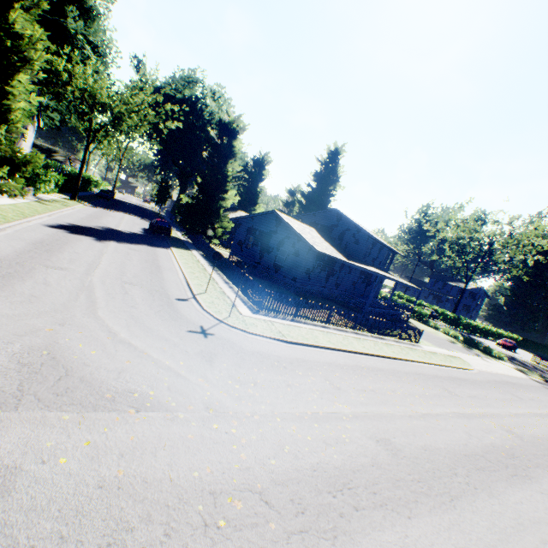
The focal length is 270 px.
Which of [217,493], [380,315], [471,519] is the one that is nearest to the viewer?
[217,493]

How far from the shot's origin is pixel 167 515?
3.83 m

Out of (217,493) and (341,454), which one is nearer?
(217,493)

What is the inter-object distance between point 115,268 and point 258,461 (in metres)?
11.9

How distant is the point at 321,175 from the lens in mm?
52844

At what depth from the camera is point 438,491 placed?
627 cm

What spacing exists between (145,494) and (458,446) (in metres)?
9.19

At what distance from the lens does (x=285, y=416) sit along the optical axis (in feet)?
22.7

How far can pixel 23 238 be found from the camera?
43.0 ft

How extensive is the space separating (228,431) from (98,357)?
3574 millimetres

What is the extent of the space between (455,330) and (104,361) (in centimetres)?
5413

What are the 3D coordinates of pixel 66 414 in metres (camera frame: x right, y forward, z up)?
(-3.62, 4.77, -2.45)

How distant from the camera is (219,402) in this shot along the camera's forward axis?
6.52 m

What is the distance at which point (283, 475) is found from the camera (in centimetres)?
516

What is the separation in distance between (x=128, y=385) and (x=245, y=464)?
301cm

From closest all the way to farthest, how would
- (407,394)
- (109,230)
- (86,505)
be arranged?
1. (86,505)
2. (407,394)
3. (109,230)

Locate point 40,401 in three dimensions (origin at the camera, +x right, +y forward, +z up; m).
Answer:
(-4.13, 4.86, -2.25)

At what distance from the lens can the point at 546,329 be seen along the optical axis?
257ft

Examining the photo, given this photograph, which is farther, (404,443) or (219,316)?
(219,316)

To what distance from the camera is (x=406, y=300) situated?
60406 mm

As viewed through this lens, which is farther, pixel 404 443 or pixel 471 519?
pixel 404 443

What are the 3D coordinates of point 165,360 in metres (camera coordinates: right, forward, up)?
(-2.94, 7.44, -2.34)

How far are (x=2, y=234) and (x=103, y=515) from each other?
48.1 feet
